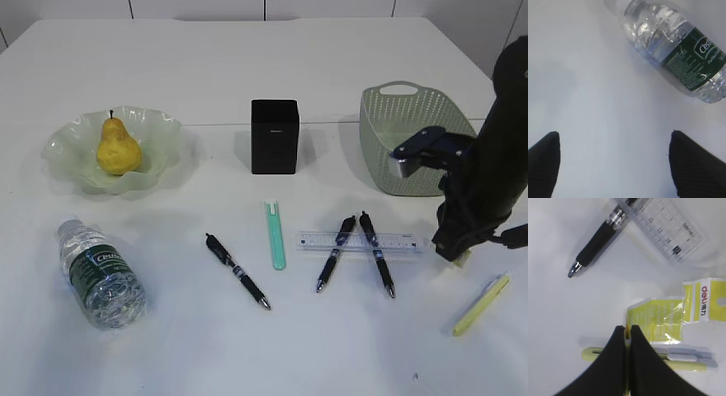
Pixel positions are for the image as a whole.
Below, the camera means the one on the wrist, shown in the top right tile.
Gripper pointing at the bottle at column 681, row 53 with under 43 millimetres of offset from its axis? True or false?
False

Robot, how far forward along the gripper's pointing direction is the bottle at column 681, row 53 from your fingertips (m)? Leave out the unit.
0.133

